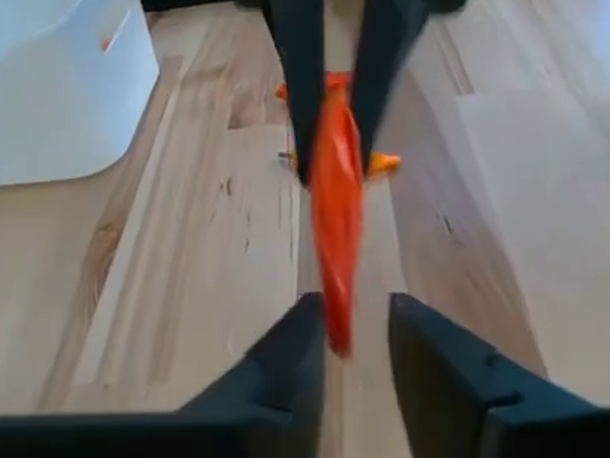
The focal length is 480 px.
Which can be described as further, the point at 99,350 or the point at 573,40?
the point at 573,40

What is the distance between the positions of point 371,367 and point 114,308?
113mm

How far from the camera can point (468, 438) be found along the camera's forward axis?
6.3 centimetres

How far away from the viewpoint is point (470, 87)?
0.275 meters

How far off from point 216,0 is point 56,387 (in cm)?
33.6

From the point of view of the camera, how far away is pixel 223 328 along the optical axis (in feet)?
0.631

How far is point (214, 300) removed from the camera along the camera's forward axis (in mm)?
202

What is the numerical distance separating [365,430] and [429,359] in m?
0.094

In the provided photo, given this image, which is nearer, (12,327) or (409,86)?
(12,327)

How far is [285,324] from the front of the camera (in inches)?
3.40

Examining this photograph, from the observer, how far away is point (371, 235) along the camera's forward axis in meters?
0.213

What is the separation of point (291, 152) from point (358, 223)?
161mm

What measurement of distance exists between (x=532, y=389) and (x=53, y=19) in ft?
1.204

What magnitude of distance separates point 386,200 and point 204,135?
0.392ft

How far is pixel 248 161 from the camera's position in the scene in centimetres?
26.0

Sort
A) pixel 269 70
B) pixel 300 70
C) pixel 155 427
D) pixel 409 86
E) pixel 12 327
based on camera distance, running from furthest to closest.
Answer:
pixel 269 70 → pixel 409 86 → pixel 12 327 → pixel 300 70 → pixel 155 427

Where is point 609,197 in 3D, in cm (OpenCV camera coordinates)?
(13.5, -1.4, 20.7)

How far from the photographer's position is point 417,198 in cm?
22.4

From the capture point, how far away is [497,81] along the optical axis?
0.275 m

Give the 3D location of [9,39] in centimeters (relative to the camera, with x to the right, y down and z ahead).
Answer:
(-20.6, -13.2, 33.7)

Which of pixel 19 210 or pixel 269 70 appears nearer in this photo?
pixel 19 210

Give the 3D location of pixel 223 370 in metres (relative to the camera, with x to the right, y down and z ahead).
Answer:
(-0.030, 0.053, 0.180)

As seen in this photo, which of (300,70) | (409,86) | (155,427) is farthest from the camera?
(409,86)
